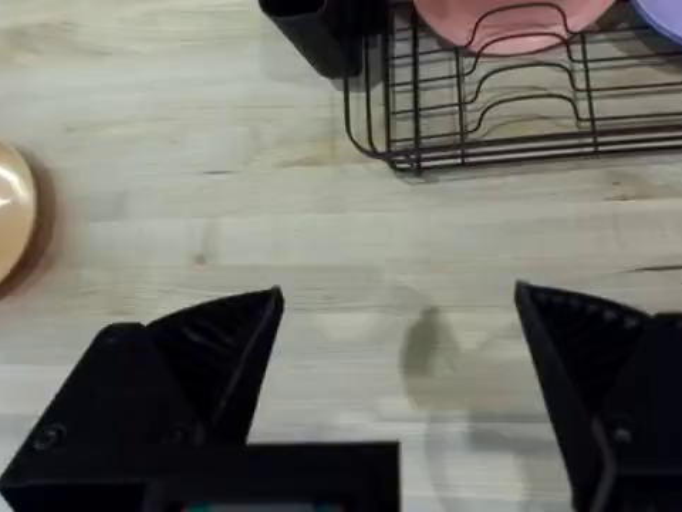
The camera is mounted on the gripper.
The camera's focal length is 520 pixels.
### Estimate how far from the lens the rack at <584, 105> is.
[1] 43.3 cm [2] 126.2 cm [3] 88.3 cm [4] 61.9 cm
1

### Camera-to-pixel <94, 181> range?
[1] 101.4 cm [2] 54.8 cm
2

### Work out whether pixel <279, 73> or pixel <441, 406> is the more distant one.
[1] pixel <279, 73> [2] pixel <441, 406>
1

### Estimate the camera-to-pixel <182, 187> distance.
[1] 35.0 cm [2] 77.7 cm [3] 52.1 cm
3

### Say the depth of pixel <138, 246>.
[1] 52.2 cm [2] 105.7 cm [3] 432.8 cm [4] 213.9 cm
1

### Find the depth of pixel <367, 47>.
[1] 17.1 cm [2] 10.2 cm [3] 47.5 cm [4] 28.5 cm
3

